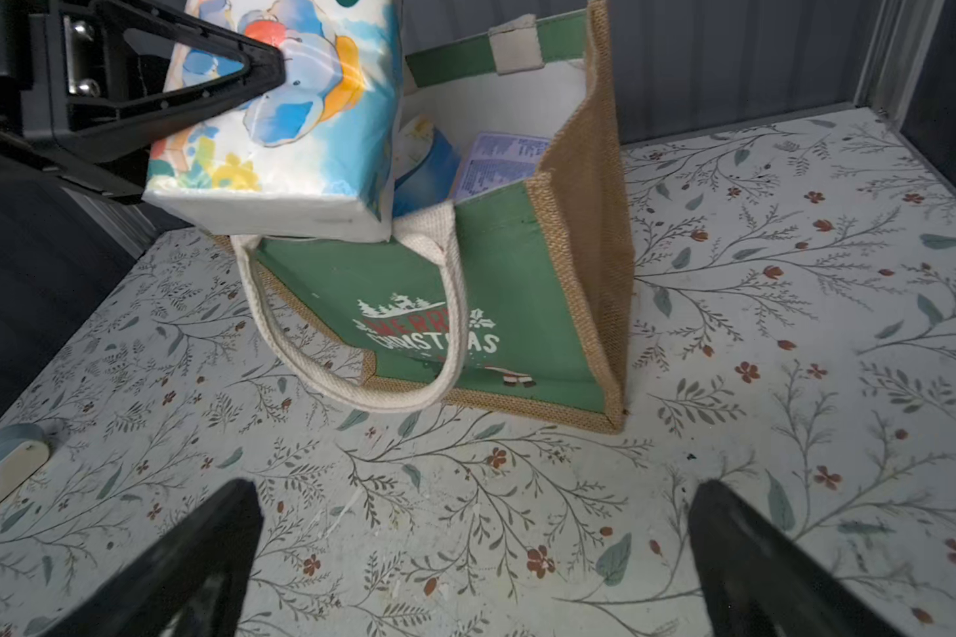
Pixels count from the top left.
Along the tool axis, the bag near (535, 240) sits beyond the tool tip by 14.8 centimeters.
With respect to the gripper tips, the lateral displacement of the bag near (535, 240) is 2.8 centimeters right.
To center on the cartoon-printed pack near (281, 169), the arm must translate left.
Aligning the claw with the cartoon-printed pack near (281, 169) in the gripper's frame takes 8.4 centimeters left and 3.5 centimeters up.
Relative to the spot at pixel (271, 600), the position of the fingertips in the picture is higher.
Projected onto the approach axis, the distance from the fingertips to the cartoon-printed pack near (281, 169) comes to 11.6 centimeters.
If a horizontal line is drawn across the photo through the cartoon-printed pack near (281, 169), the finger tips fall below it.
